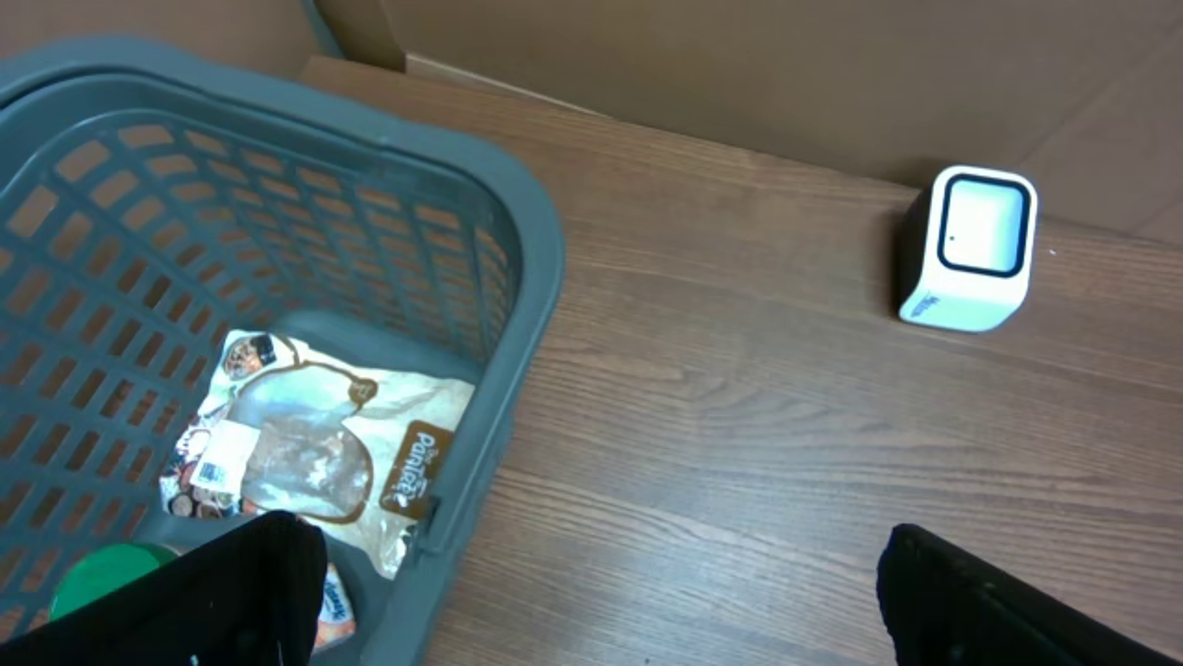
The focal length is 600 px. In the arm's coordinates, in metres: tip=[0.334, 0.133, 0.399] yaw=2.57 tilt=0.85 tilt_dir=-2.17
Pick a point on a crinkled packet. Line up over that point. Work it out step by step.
Crinkled packet: pixel (318, 435)
Going straight down, the gripper lands at: (569, 574)
Gap right in the picture ≈ -0.192 m
Gap up in the picture ≈ 0.093 m
Picture right, in the arm's axes = (cos(yaw), sin(yaw)) = (cos(2.57), sin(2.57)) = (-0.841, 0.541)
Picture up, in the arm's axes = (-sin(yaw), cos(yaw)) = (-0.541, -0.841)
Move = gap right × picture right + gap up × picture up = -0.192 × (-0.841, 0.541) + 0.093 × (-0.541, -0.841) = (0.111, -0.182) m
New position = tip + move = (0.334, 0.133) + (0.111, -0.182) = (0.445, -0.049) m
Length of the move = √(0.111² + (-0.182)²) = 0.213 m
Lined up already (within 0.02 m)? 0.213 ≥ 0.02, so no
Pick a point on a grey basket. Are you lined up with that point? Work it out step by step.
Grey basket: pixel (228, 202)
Going straight down, the gripper lands at: (569, 574)
Gap right in the picture ≈ -0.222 m
Gap up in the picture ≈ 0.210 m
Picture right, in the arm's axes = (cos(yaw), sin(yaw)) = (cos(2.57), sin(2.57)) = (-0.841, 0.541)
Picture up, in the arm's axes = (-sin(yaw), cos(yaw)) = (-0.541, -0.841)
Move = gap right × picture right + gap up × picture up = -0.222 × (-0.841, 0.541) + 0.210 × (-0.541, -0.841) = (0.073, -0.297) m
New position = tip + move = (0.334, 0.133) + (0.073, -0.297) = (0.407, -0.164) m
Length of the move = √(0.073² + (-0.297)²) = 0.306 m
Lined up (within 0.02 m)? 0.306 ≥ 0.02, so no
